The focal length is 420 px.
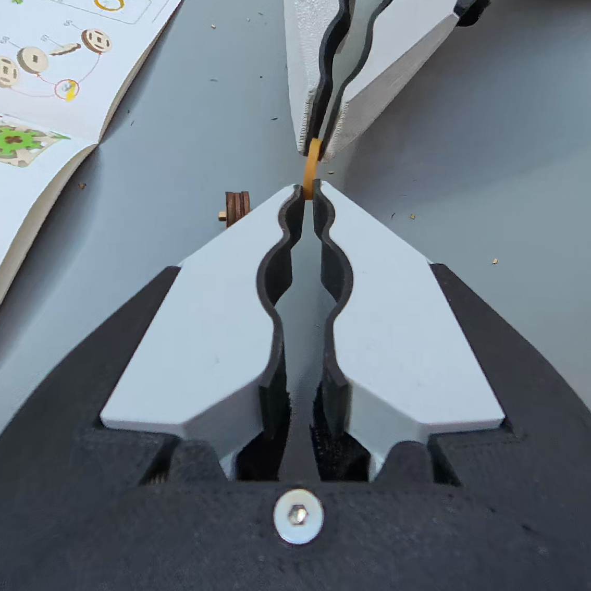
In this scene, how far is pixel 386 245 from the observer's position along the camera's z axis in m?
0.100

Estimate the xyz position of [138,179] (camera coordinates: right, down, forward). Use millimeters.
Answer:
(-65, -49, 171)

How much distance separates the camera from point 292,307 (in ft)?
0.547

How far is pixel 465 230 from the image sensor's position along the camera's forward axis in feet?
0.606

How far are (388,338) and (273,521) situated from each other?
3.6 cm

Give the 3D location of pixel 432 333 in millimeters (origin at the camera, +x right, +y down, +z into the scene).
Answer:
(26, 7, 80)

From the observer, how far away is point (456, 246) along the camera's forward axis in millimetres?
182

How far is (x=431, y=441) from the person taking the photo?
66 mm

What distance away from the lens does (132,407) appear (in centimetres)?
7.2

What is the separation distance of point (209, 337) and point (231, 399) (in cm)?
1.4

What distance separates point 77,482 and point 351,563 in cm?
3.8

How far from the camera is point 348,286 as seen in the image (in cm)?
9.2

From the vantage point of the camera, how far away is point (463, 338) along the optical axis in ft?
0.258

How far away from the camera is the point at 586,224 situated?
0.194 meters

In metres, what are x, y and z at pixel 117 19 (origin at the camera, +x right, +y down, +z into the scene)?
(-0.086, -0.134, 0.186)
